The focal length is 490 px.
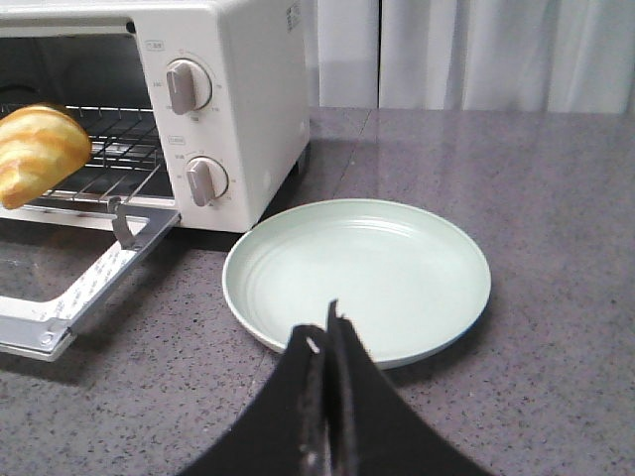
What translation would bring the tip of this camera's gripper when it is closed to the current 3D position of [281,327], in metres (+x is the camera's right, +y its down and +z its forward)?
(-0.026, 0.039, 0.224)

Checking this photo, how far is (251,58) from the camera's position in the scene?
372mm

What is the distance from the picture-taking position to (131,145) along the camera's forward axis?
0.524m

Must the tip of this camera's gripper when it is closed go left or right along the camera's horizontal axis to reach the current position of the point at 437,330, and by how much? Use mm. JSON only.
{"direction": "right", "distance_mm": 79}

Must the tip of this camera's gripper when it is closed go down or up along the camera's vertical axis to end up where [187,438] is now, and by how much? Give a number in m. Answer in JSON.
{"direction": "down", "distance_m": 0.088}

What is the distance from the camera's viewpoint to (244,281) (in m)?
0.376

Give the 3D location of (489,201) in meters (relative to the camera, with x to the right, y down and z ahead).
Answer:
(0.174, -0.025, 0.489)

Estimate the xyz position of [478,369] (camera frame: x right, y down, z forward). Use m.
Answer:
(0.104, 0.090, 0.310)

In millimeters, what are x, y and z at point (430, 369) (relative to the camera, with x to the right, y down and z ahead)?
(73, 91, 312)

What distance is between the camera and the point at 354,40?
69.1cm

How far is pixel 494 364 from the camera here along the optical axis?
314 millimetres

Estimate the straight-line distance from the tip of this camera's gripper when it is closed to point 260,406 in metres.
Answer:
0.040

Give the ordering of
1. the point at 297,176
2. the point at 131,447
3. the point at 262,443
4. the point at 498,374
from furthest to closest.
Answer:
the point at 297,176
the point at 498,374
the point at 131,447
the point at 262,443

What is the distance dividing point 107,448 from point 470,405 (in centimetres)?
20.8

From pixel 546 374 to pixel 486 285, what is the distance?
0.215ft

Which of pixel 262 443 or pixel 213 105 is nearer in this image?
pixel 262 443

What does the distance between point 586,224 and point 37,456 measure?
0.454 meters

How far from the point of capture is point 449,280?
37.3cm

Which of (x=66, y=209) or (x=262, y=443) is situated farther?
(x=66, y=209)

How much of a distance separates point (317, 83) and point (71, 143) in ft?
1.396

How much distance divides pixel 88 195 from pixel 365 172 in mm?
289

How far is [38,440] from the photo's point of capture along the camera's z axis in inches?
11.04

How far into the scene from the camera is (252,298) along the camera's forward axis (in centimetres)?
36.6

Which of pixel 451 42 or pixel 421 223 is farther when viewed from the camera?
pixel 451 42

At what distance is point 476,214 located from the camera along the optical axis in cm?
47.0

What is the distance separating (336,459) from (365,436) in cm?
2.2

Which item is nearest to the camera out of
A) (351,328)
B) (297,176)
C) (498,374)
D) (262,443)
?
(262,443)
